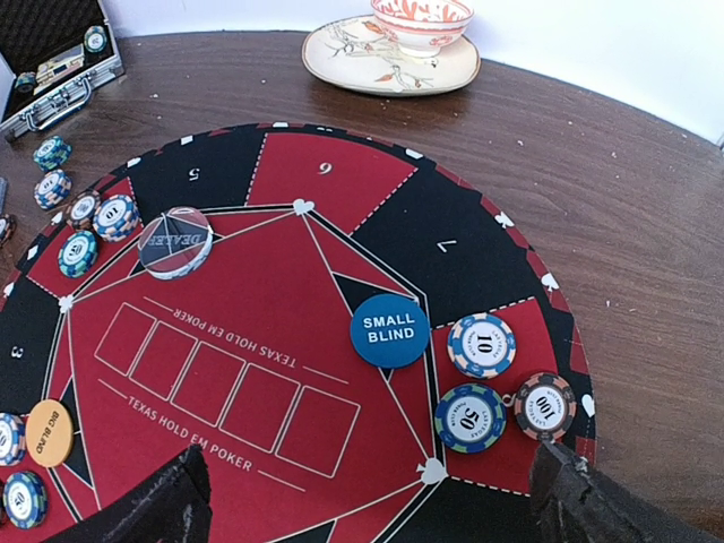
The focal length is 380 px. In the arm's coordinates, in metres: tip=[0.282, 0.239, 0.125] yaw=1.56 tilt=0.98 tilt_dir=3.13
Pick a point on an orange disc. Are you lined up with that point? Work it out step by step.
Orange disc: at (49, 427)
Where the gripper would land if it went straight down: (374, 480)
Gap right in the image ≈ -0.223 m
Gap up in the image ≈ 0.005 m
Image right, in the arm's axes = (cos(yaw), sin(yaw)) = (cos(1.56), sin(1.56)) = (0.011, 1.000)
Image up, in the arm's axes = (-sin(yaw), cos(yaw)) = (-1.000, 0.011)
Move = gap right · image right + gap up · image up = -0.223 · (0.011, 1.000) + 0.005 · (-1.000, 0.011) = (-0.007, -0.223) m
Target = tip + move = (0.282, 0.239) + (-0.007, -0.223) = (0.275, 0.016) m
Distance to move = √((-0.007)² + (-0.223)²) = 0.223 m
Lined up (within 0.02 m)? 0.223 ≥ 0.02, so no
